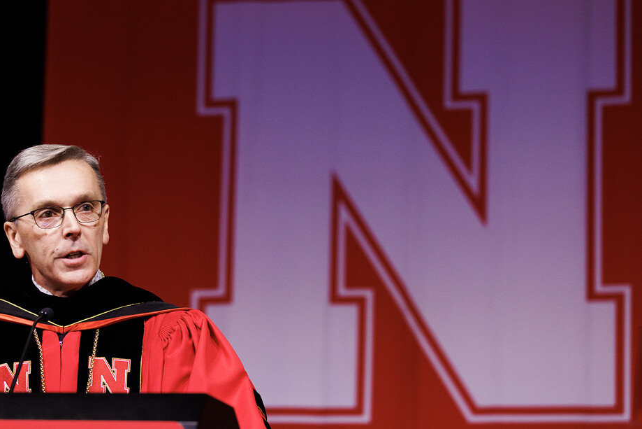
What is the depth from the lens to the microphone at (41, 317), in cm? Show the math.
Edge pixels: (51, 308), (8, 391)
Physical span across the view ≈ 14.7 cm
Span in the image = √((51 - 8)² + (391 - 308)²) = 93 px
Focal length ≈ 5060 px
Depth = focal length · physical span / span in the image = 5060 · 14.7 / 93 = 799.8 cm
